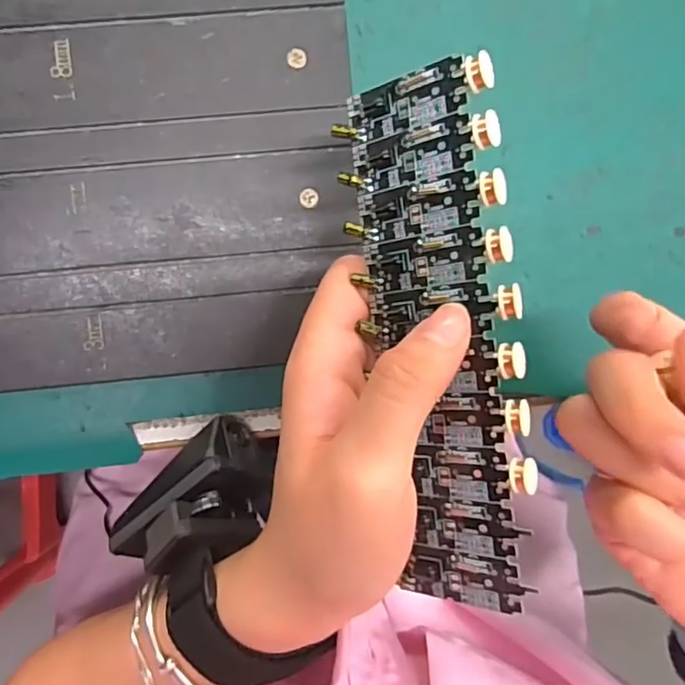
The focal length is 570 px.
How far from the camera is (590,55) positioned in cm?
25.9

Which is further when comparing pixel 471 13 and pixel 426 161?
pixel 471 13

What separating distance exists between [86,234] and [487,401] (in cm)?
15.1

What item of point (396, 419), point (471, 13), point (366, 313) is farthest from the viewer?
point (471, 13)

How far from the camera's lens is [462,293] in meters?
0.171

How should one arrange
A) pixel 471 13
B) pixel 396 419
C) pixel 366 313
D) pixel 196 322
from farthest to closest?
pixel 471 13, pixel 196 322, pixel 366 313, pixel 396 419

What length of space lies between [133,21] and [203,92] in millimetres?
36

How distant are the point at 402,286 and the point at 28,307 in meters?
0.137

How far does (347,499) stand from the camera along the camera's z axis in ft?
0.494

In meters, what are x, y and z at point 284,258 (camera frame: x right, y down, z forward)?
(-0.024, -0.033, 0.219)

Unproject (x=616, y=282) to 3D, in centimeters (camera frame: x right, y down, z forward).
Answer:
(11.2, -2.6, 26.6)

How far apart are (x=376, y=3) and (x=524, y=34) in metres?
0.062

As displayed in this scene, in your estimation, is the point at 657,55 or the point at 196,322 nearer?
the point at 196,322

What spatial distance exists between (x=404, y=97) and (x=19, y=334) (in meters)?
0.157

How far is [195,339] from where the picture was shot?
8.36 inches

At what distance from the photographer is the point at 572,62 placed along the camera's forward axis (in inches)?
10.11

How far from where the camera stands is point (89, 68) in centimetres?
19.8

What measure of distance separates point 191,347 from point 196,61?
0.108 m

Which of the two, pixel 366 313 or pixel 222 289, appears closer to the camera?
pixel 366 313

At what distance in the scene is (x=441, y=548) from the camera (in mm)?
180

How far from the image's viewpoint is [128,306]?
0.676 feet

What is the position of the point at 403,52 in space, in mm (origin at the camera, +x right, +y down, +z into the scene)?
(22, -119, 240)

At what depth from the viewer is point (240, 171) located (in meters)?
0.213
